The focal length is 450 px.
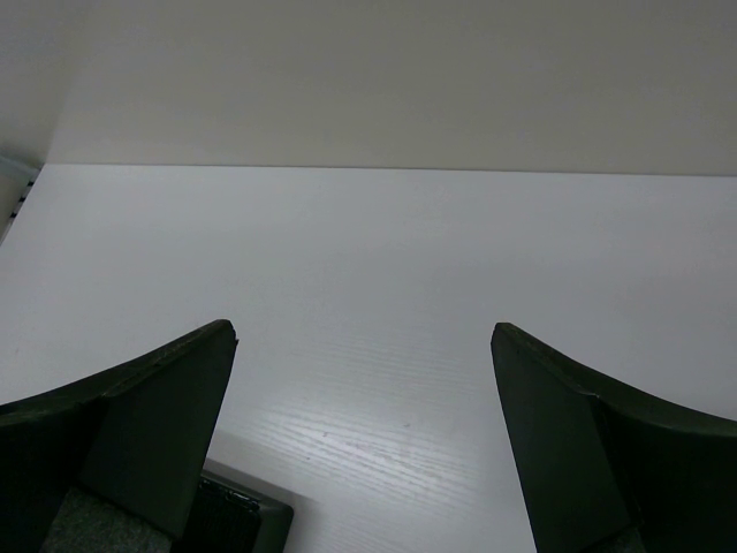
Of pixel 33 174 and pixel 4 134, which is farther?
pixel 33 174

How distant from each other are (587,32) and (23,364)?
687 millimetres

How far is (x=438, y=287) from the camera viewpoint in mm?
399

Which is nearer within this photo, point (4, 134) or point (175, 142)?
point (175, 142)

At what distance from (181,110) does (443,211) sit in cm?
28.3

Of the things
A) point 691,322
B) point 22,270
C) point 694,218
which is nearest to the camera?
point 691,322

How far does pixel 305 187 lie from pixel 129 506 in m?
0.431

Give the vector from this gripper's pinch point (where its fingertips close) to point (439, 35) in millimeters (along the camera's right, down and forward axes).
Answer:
(45, -172, 140)

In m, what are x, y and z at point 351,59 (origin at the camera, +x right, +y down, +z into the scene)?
(-0.020, -0.156, 0.328)

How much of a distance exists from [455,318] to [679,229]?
18.7cm

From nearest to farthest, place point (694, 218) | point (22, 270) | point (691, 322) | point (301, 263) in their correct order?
point (691, 322) < point (694, 218) < point (301, 263) < point (22, 270)

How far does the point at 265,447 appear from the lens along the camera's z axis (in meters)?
0.401

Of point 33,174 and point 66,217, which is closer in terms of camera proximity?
point 66,217

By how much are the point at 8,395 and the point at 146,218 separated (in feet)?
0.888

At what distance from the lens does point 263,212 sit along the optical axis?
1.656 ft

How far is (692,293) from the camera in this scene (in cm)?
32.8

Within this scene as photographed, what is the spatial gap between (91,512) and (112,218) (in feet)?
2.020

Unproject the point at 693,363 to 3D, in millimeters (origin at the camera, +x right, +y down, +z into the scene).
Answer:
(220, 63, 312)

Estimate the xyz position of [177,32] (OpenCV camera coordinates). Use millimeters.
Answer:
(-156, -186, 347)

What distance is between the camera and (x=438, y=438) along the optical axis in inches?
13.92

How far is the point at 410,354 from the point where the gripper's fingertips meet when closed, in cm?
24.4

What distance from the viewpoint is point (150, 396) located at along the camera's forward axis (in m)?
0.097

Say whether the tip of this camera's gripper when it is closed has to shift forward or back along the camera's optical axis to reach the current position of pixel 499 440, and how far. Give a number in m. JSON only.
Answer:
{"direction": "forward", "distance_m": 0.189}

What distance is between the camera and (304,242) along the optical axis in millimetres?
469

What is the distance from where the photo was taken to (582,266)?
0.362 m

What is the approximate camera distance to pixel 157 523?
0.327 feet

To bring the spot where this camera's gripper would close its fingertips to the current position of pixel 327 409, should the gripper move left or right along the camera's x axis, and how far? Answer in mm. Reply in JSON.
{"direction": "left", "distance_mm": 39}
